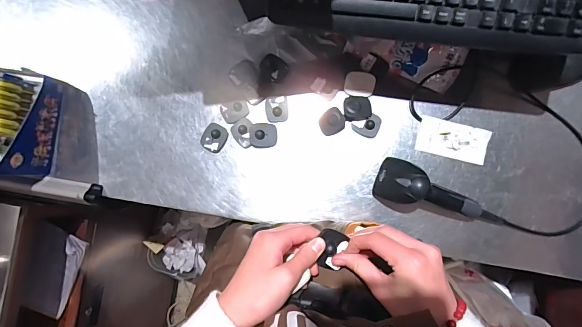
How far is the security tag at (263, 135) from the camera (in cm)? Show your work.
Endpoints: (249, 135), (277, 135)
Real span: about 4.6 cm
Span in the image = 277 - 249 = 28 px
Focal length: about 350 px
Distance = focal length * real span / span in the image = 350 * 4.6 / 28 = 57.5 cm
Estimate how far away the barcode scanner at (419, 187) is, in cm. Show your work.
Endpoints: (377, 174), (482, 209)
Real span: about 16.6 cm
Span in the image = sqrt((482 - 377)^2 + (209 - 174)^2) = 111 px
Distance = focal length * real span / span in the image = 350 * 16.6 / 111 = 52.3 cm
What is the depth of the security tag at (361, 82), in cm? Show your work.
Endpoints: (344, 84), (375, 84)
Real span: about 5.1 cm
Span in the image = 375 - 344 = 31 px
Distance = focal length * real span / span in the image = 350 * 5.1 / 31 = 57.6 cm
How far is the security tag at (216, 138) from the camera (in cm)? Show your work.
Endpoints: (220, 125), (207, 150)
Real span: about 4.8 cm
Span in the image = sqrt((220 - 207)^2 + (150 - 125)^2) = 28 px
Distance = focal length * real span / span in the image = 350 * 4.8 / 28 = 60.0 cm
